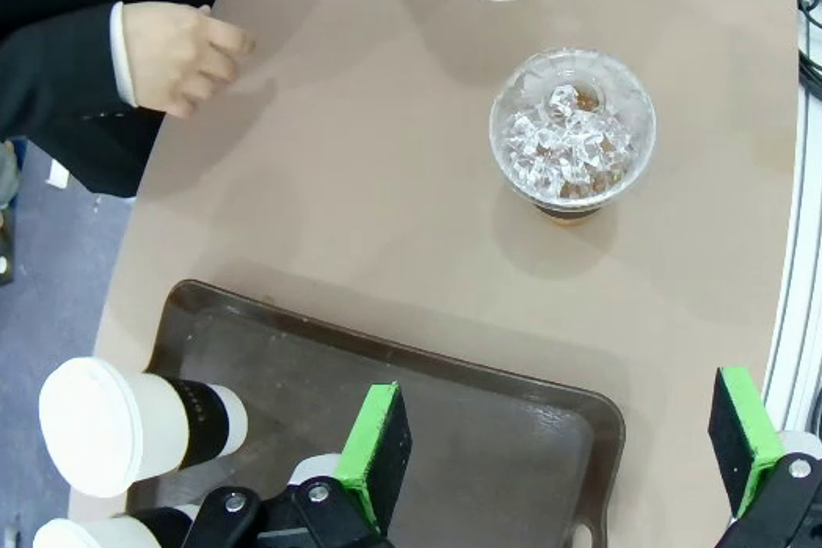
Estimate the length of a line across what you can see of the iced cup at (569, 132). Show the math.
Real span ≈ 9.5 cm
Edges: (514, 188), (630, 71)
Apparent span = sqrt((630 - 514)^2 + (188 - 71)^2) = 165 px
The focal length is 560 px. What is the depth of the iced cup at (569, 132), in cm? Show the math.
Distance from the camera = focal length * real span / apparent span = 560 * 9.5 / 165 = 32.2 cm
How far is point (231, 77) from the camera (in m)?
0.426
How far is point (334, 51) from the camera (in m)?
0.501
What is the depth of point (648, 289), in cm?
42.7
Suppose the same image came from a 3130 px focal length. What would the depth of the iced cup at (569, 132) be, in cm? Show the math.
Distance from the camera = focal length * real span / apparent span = 3130 * 9.5 / 165 = 180.2 cm
